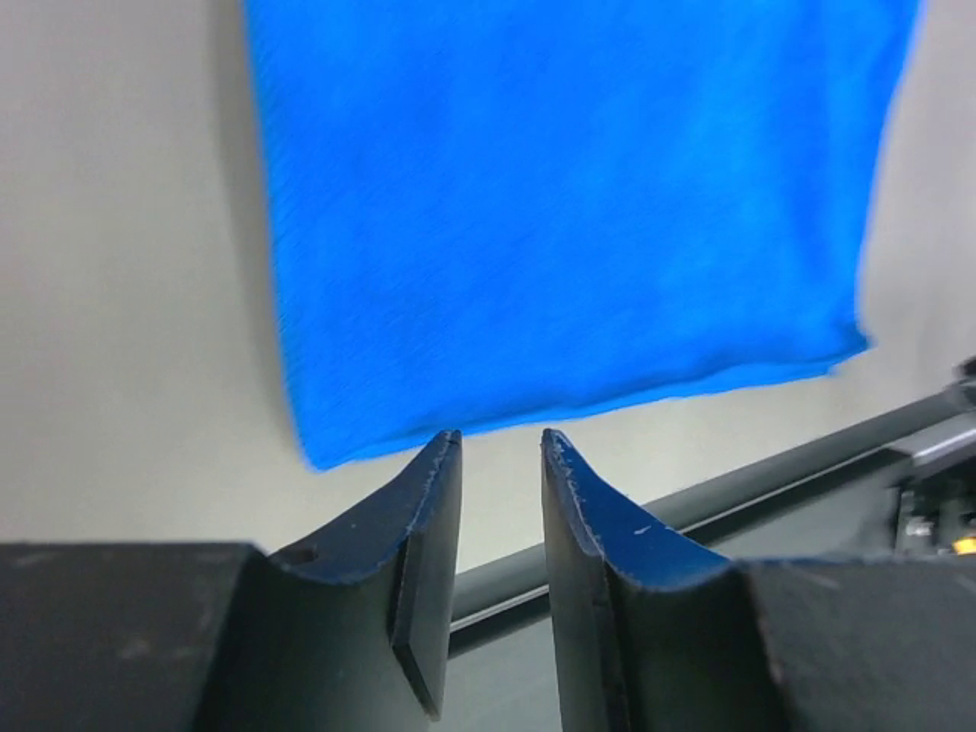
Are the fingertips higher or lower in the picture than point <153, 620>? The fingertips are higher in the picture.
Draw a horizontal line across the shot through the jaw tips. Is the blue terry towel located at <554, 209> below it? No.
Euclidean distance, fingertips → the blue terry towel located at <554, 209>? About 11.6 cm straight-line.
